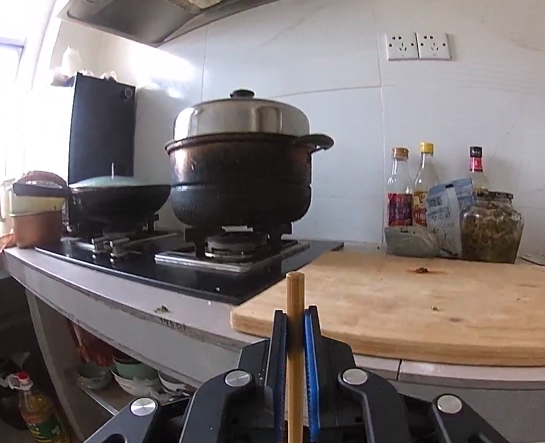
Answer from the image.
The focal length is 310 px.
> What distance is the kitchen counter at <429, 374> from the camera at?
184 mm
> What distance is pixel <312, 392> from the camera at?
74 mm
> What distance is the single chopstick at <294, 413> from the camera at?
105 mm
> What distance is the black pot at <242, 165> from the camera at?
467 mm
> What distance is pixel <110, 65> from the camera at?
1251 mm
